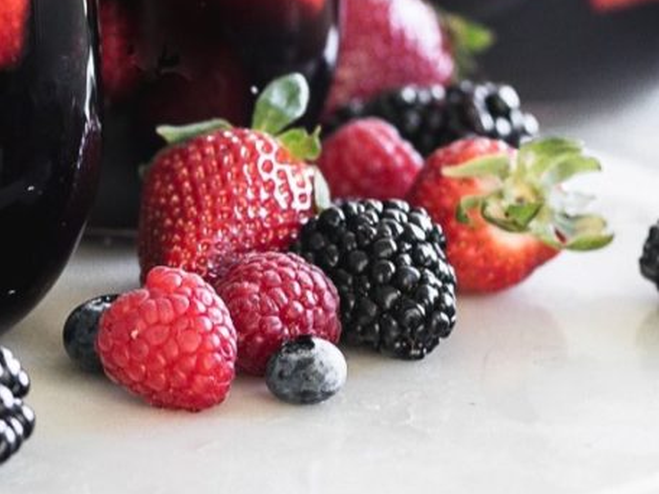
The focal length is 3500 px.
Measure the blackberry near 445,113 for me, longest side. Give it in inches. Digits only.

1.7

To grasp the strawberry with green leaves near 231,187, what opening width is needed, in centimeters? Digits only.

3.0

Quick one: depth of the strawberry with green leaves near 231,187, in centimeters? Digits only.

66.2

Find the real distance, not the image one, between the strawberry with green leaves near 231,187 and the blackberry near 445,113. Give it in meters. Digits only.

0.089

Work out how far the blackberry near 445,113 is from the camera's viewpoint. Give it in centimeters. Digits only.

73.4

